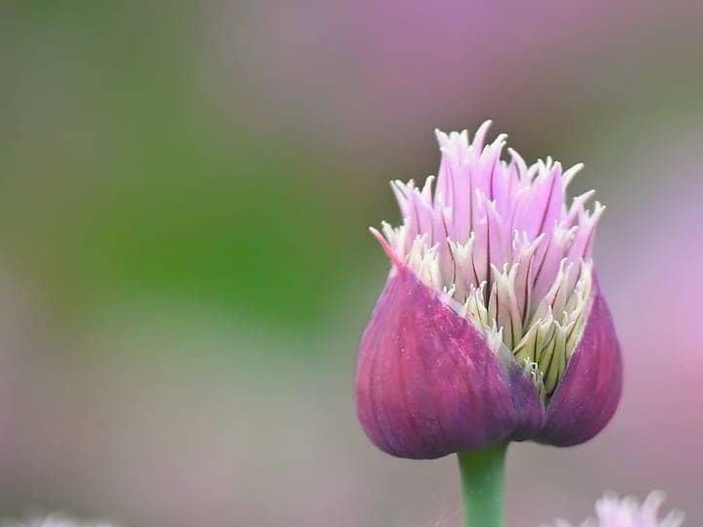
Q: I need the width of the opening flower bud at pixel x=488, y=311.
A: About 0.7 inches.
